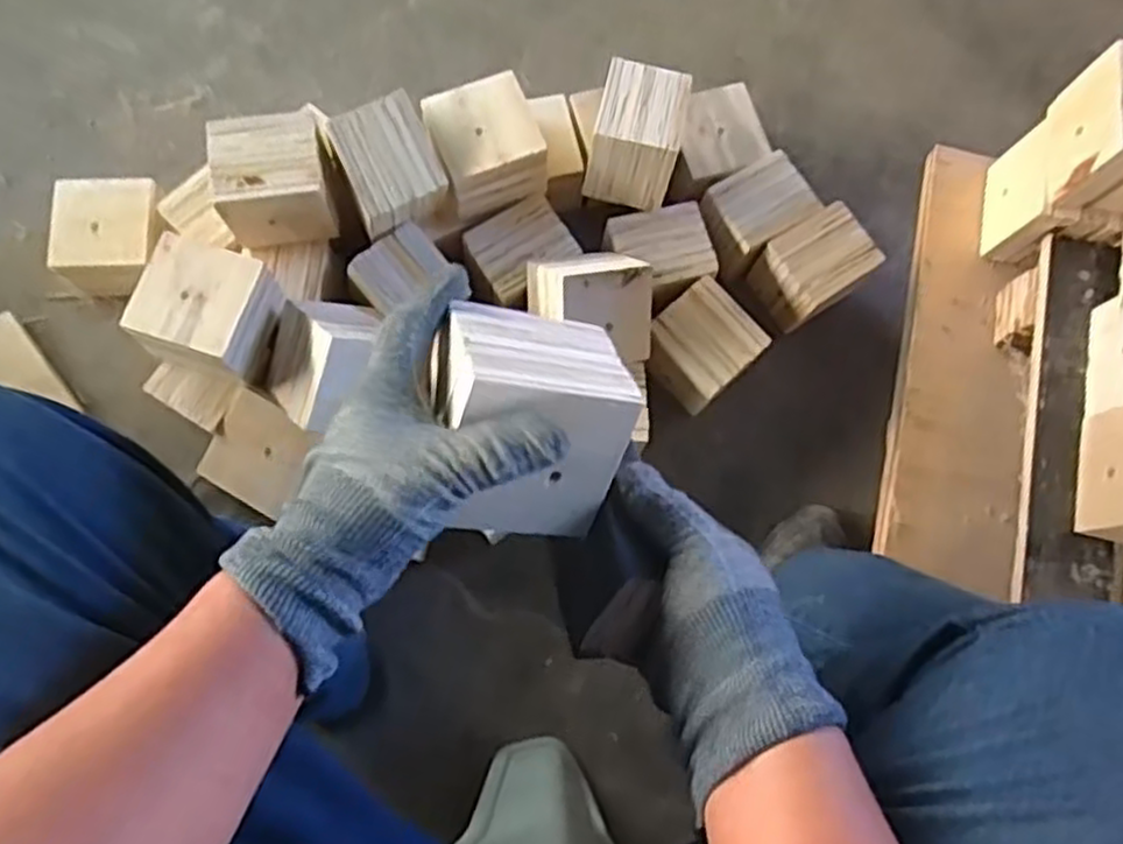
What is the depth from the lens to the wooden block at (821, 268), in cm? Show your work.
Edge pixels: (750, 308), (863, 227)
Actual span parallel to the image plane ≈ 14.3 cm
Apparent span = √((863 − 750)² + (308 − 227)²) = 139 px
Focal length ≈ 850 px
Depth = focal length × actual span / apparent span = 850 × 14.3 / 139 = 87.4 cm
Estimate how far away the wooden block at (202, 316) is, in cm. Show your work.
Edge pixels: (129, 297), (271, 340)
Actual span parallel to the image plane ≈ 12.9 cm
Apparent span = √((271 − 129)² + (340 − 297)²) = 148 px
Depth = focal length × actual span / apparent span = 850 × 12.9 / 148 = 74.1 cm
